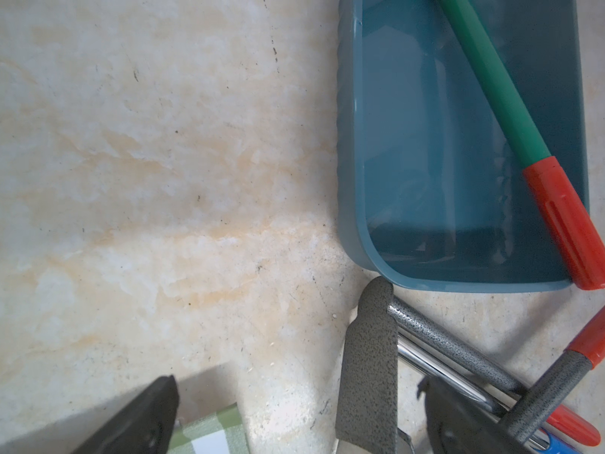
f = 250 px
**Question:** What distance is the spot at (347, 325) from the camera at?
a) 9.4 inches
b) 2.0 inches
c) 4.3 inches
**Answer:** a)

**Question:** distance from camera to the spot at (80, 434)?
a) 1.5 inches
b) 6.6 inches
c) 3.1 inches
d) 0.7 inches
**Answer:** b)

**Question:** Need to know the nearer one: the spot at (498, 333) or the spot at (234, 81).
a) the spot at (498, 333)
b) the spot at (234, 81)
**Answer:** b)

